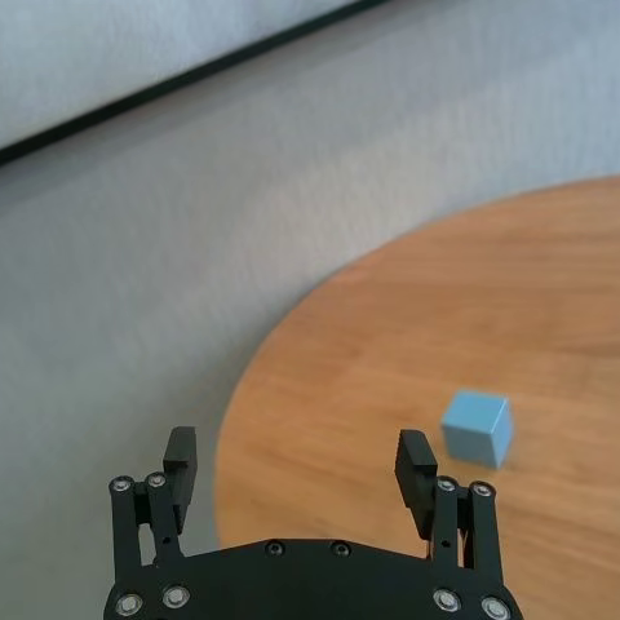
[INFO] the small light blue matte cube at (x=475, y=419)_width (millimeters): 44
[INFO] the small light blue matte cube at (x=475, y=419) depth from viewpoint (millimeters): 291
